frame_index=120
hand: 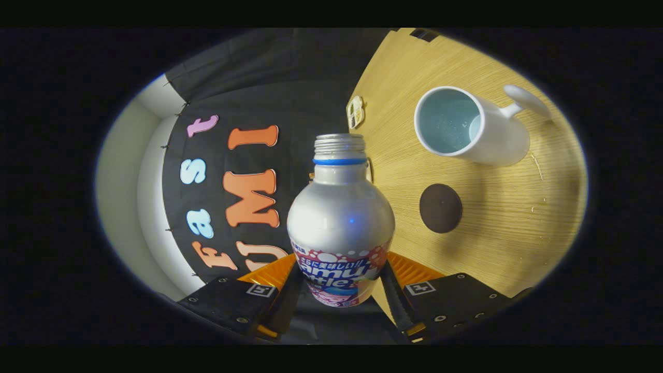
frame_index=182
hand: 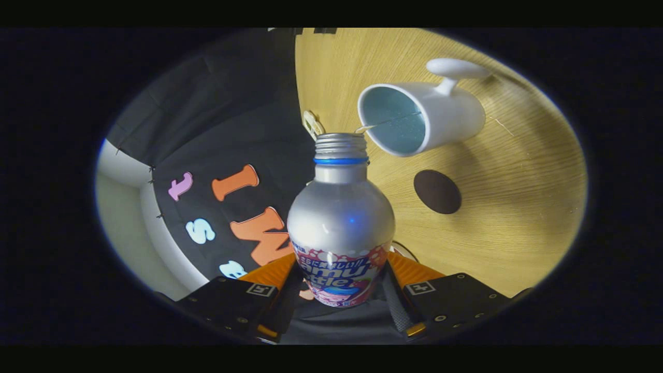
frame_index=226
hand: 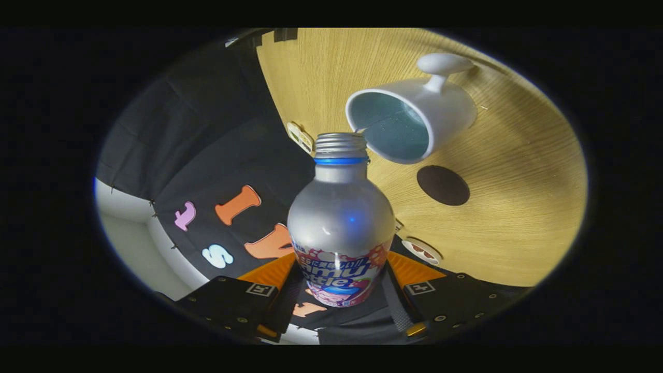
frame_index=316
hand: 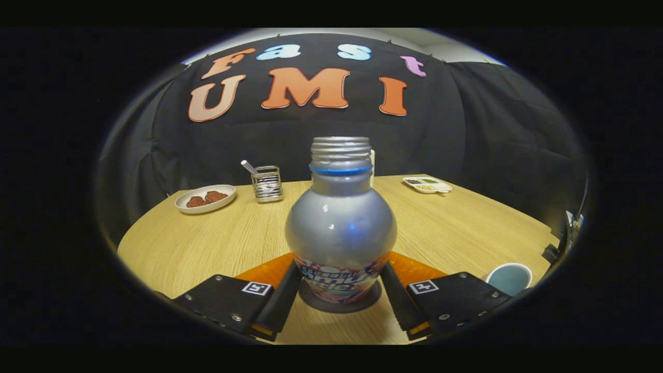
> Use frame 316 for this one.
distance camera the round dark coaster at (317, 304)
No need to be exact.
approx. 123mm
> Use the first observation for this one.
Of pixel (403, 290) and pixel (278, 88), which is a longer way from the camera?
pixel (278, 88)
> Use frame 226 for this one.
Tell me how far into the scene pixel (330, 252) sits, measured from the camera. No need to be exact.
approx. 81mm
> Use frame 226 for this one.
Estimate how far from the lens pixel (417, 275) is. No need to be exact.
approx. 88mm
